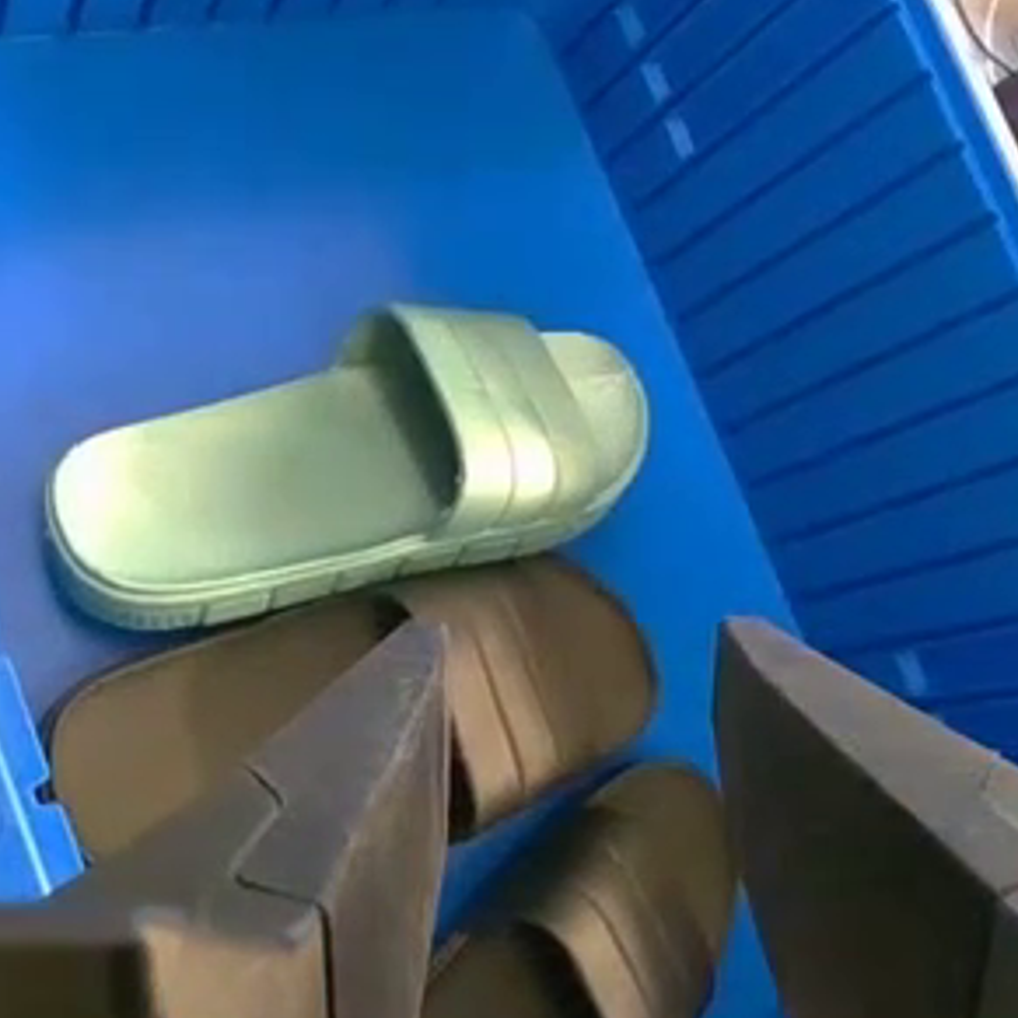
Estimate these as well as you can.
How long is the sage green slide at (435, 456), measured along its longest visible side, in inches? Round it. about 10 inches
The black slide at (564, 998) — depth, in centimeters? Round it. about 44 centimeters
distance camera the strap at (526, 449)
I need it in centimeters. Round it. about 44 centimeters
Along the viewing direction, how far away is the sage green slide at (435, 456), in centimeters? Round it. about 46 centimeters
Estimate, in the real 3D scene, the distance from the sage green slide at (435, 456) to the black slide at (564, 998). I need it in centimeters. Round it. about 22 centimeters
